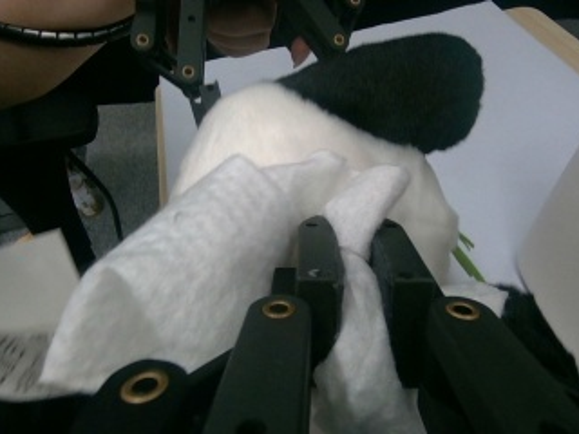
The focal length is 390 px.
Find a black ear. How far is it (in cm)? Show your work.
Location: (398, 85)
Endpoints: (375, 45), (393, 142)
Size in the image = sqrt((393 - 375)**2 + (142 - 45)**2) = 99 px
True size ~ 3.5 cm
Distance from the camera = focal length * true size / size in the image = 390 * 3.5 / 99 = 13.8 cm
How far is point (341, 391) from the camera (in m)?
0.074
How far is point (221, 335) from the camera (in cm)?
9.3
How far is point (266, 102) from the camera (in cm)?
14.4
